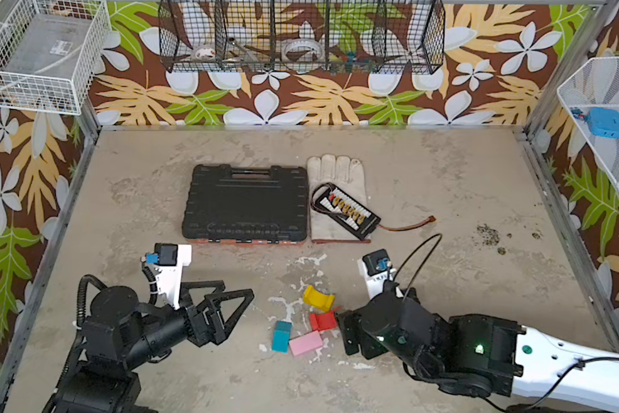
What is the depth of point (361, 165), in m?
1.13
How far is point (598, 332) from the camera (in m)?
0.91
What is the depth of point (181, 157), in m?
1.17
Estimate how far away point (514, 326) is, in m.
0.52
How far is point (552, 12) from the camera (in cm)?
101.0
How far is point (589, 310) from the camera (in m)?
0.93
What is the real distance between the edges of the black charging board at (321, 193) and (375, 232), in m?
0.15
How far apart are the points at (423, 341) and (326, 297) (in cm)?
39.9
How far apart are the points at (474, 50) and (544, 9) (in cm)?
15.9
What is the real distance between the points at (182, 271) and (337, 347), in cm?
38.0
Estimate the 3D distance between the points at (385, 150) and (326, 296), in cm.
44.3
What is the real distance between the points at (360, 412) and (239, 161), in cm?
62.8
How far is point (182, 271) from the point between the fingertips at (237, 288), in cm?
10.4
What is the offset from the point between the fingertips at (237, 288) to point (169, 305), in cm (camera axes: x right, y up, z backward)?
-9.0, -1.0, 6.3
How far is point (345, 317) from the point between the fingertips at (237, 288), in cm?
17.4
